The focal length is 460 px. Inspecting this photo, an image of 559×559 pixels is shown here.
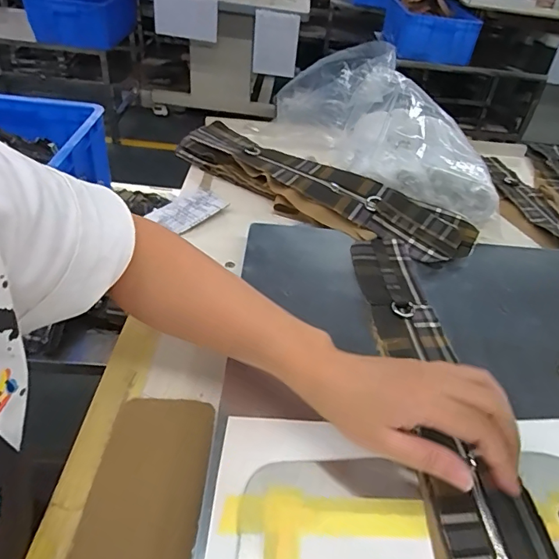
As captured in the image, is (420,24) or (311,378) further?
(420,24)

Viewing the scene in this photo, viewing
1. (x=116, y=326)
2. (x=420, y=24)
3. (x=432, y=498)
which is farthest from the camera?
(x=420, y=24)

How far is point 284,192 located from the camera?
2.082 feet

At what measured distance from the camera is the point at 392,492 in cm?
35.8

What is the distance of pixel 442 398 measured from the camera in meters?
0.317

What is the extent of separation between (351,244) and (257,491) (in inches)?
12.28

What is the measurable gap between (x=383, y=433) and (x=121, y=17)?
7.467 feet

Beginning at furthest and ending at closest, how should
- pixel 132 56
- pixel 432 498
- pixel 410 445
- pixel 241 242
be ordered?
pixel 132 56 → pixel 241 242 → pixel 432 498 → pixel 410 445

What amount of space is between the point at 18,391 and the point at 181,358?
0.491ft

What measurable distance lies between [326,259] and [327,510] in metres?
0.277

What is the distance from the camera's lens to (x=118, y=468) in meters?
0.381

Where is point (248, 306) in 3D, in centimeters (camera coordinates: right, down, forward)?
(-2.4, 2.0, 38.7)

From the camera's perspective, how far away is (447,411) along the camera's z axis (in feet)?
1.023

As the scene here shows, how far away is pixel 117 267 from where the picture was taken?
36.7 cm

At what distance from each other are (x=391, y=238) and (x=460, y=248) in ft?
0.280

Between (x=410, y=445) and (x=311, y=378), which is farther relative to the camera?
(x=311, y=378)

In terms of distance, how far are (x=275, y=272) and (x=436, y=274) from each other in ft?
0.647

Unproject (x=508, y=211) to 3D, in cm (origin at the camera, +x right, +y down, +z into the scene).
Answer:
(35.7, -10.7, 68.7)

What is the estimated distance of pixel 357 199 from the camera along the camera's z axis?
23.58 inches

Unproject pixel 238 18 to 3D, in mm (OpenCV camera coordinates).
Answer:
(-187, -1198, 2017)

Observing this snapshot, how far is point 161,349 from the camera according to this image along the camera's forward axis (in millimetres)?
453

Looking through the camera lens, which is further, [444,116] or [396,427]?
[444,116]

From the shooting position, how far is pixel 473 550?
326 mm
